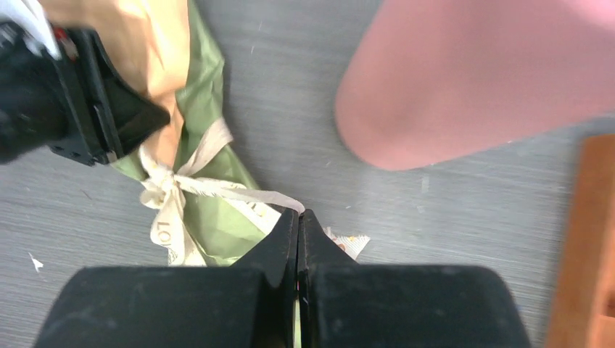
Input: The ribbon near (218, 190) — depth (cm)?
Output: 27.8 centimetres
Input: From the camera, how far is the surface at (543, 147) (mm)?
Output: 333 millimetres
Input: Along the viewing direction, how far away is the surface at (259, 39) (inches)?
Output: 13.3 inches
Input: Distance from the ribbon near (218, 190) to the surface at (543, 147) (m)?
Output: 0.340 metres
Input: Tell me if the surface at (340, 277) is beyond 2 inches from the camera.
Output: no
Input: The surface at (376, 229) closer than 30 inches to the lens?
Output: yes
